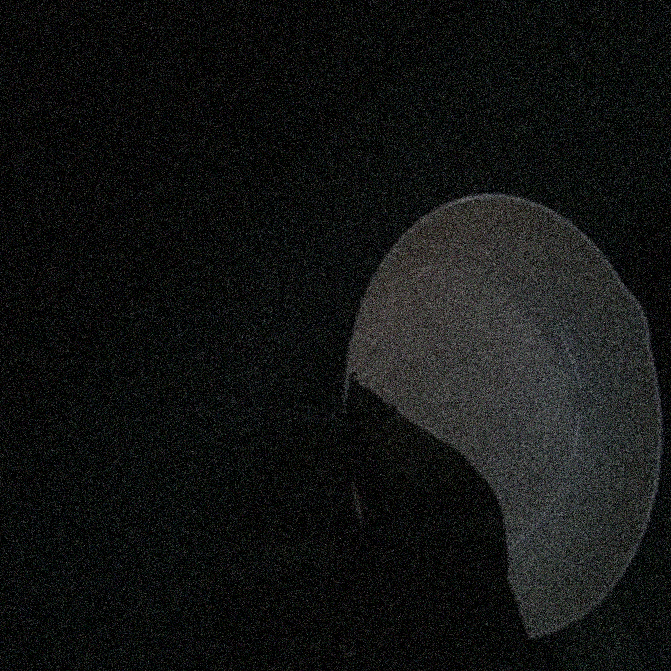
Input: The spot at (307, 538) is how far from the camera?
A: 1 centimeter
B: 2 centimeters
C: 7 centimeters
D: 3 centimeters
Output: C
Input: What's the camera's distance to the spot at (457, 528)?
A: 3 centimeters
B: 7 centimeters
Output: B
